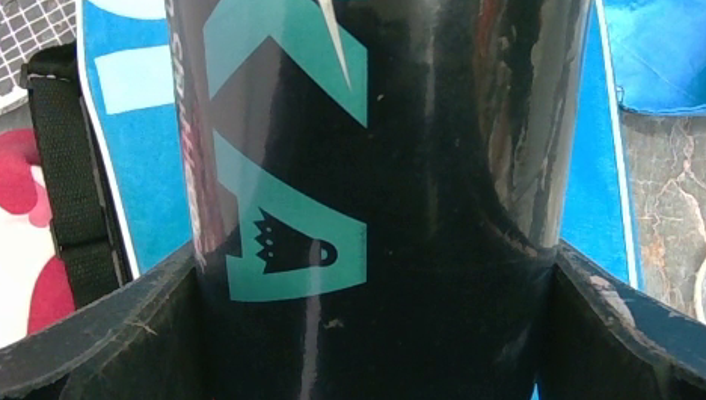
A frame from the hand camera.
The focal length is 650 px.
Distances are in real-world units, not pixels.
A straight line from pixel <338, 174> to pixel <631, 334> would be 45 mm long.
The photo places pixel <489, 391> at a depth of 107 mm.
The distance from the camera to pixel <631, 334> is 86 mm.
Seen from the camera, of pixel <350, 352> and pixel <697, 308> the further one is pixel <697, 308>.
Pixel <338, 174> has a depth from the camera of 84 mm.
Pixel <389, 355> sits 98 mm from the camera.
